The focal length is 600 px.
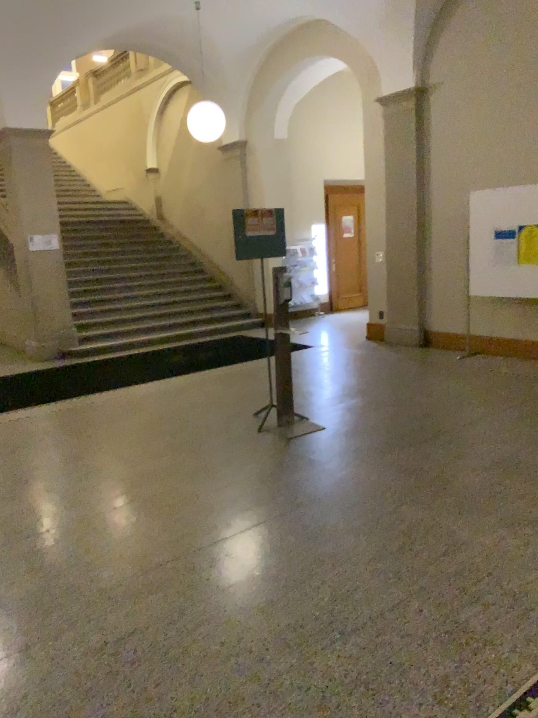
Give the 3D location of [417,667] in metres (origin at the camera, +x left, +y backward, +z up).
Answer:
(-0.54, -2.14, -1.13)

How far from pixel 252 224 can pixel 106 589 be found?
9.79 ft

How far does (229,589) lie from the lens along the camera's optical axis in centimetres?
269

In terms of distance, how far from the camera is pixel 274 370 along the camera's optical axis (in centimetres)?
497

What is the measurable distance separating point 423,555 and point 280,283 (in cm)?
259

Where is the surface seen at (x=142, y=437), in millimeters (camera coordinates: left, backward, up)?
(1017, -4871, -704)

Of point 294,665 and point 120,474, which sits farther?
point 120,474

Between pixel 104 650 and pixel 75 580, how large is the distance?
0.57 metres

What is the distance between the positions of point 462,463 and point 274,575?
1.73m

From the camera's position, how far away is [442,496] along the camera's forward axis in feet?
11.4

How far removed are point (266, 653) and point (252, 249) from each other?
3.20 m

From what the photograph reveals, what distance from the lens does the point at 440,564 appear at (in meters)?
2.78

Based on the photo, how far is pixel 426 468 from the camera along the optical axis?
3.88 metres

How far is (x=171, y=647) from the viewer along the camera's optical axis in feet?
7.64

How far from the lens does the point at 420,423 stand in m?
4.74

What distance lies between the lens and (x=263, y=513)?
3418mm

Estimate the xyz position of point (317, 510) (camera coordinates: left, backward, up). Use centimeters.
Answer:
(-28, -341, -91)

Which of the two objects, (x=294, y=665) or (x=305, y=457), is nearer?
(x=294, y=665)

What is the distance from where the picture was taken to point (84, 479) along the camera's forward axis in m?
4.06

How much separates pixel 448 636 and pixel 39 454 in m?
3.42
